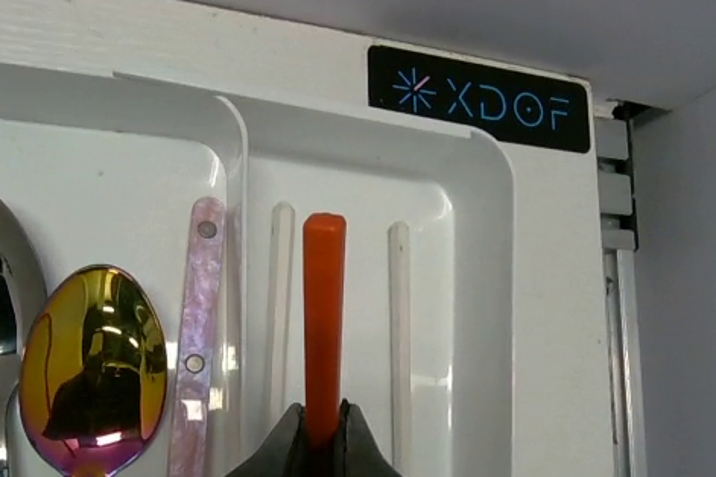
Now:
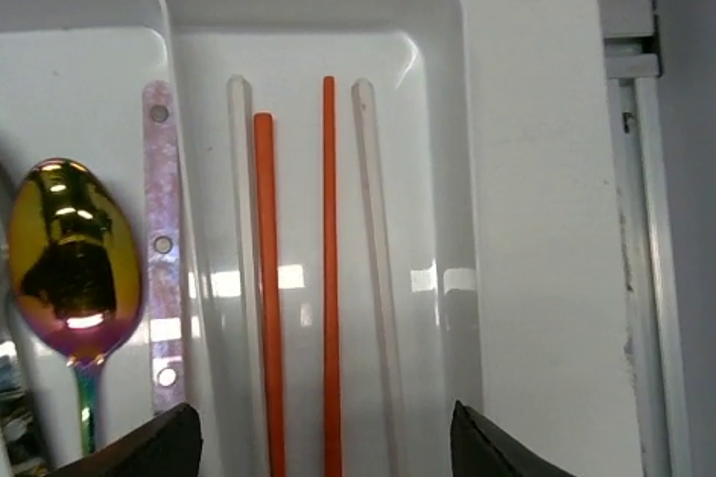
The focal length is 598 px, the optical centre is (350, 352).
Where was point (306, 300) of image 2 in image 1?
hidden
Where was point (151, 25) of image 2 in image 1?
[208, 143]
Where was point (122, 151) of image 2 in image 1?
[159, 259]
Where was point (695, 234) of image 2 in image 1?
[663, 393]
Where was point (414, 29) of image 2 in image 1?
[450, 185]
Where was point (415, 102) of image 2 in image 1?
[444, 249]
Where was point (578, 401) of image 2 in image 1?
out of view
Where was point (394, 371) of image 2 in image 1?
out of view
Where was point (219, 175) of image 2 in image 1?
[254, 295]
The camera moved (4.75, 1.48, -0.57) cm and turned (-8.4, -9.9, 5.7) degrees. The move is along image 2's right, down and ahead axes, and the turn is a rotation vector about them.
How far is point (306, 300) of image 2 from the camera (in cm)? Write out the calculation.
Match in image 1: hidden, so can't triangulate
Estimated depth ≈ 22.7 cm
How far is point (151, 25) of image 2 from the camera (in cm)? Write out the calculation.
Match in image 1: (208, 143)
Lens distortion: small
With the camera's turn undone = (208, 143) rotated by (8.4, 9.9, -5.7) degrees = (283, 57)
Shift in x = 283 - 151 = 132 px
Pixels from centre = 283 - 350 = -67 px
Depth = (focal length · move right - pixels from centre · move ahead) / shift = (598 · 4.75 - (-67) · (-0.57)) / 132 = (2840.5 - 38.19) / 132 = 2802.31 / 132 = 21.2 cm
